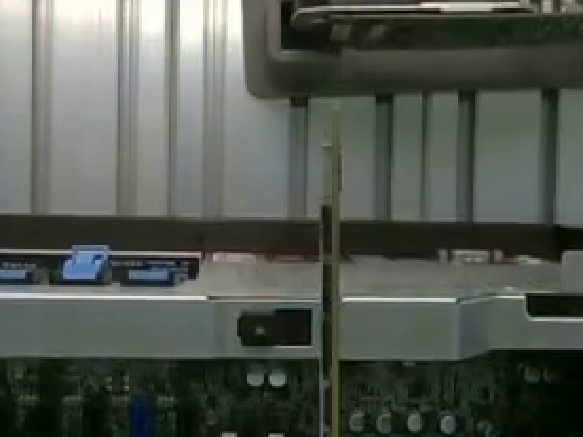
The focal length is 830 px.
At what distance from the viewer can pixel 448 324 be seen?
0.22 meters

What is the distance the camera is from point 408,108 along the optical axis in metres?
0.39

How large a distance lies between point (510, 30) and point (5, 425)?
272 mm

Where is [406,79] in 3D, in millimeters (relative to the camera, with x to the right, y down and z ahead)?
(53, -64, 384)

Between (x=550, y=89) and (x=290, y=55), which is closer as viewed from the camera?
(x=290, y=55)

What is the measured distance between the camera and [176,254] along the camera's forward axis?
36.7cm

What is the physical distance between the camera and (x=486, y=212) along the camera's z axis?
1.297ft

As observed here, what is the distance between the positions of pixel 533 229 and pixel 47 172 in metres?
0.22

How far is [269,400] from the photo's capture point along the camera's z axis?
372mm

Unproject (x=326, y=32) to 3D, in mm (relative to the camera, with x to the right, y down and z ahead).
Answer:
(14, -74, 331)

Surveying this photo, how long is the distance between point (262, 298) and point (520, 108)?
0.728 ft

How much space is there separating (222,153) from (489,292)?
17.4 cm

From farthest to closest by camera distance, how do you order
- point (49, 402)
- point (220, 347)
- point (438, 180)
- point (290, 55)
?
point (438, 180) > point (49, 402) > point (290, 55) > point (220, 347)

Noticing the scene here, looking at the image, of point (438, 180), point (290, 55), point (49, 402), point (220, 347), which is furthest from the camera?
point (438, 180)

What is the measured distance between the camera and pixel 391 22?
315mm

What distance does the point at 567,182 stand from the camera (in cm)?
39.9

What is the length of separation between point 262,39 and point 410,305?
187mm

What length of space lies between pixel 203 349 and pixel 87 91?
0.20 meters

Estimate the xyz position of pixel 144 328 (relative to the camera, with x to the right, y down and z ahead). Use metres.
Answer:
(-0.039, 0.029, 0.218)

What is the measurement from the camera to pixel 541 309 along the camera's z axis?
0.24 metres

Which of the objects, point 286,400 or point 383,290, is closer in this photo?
point 383,290

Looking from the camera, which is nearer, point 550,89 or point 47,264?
point 47,264

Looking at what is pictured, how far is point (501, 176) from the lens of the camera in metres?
0.40
